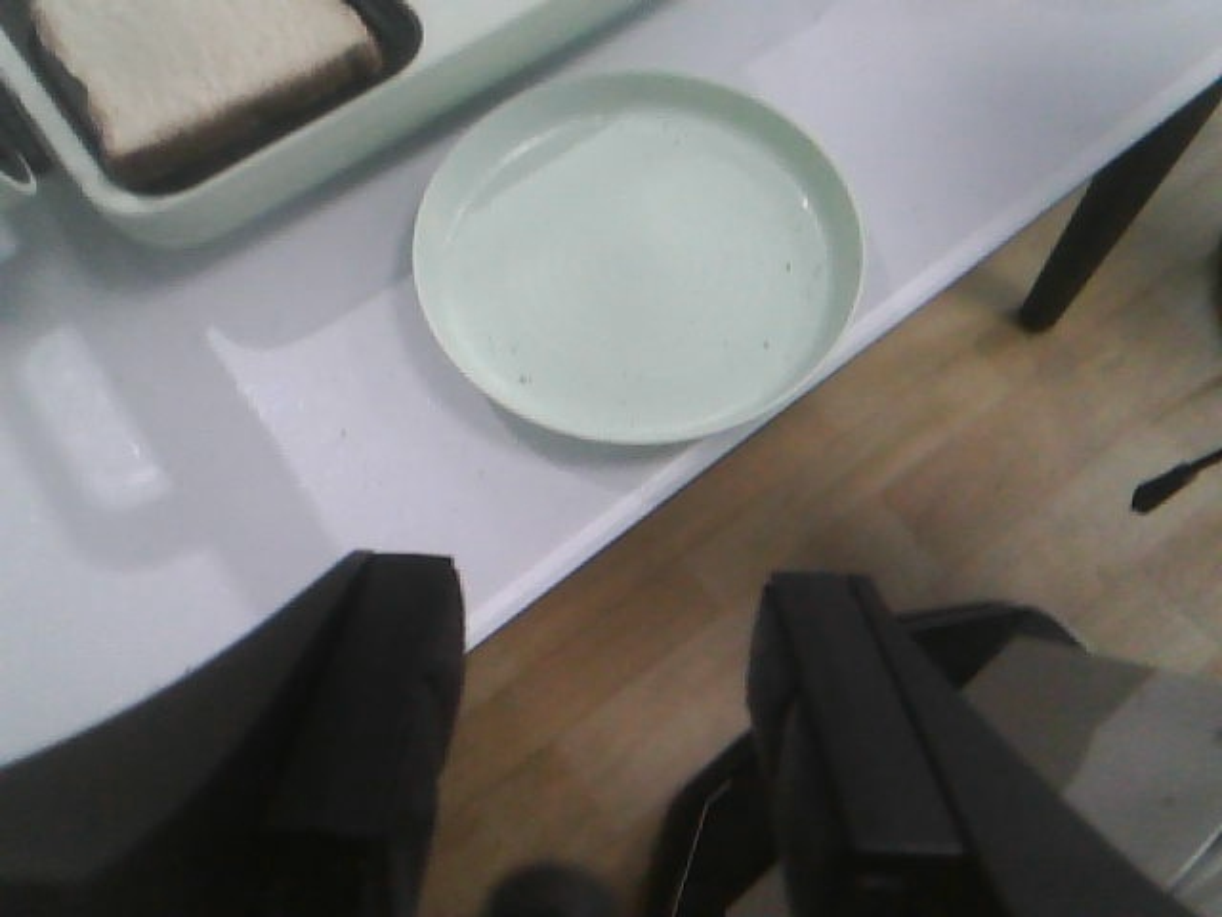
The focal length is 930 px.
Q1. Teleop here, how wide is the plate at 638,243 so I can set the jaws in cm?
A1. That'd be about 18.4 cm.

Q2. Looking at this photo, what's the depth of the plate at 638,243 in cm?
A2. 40.5 cm, roughly.

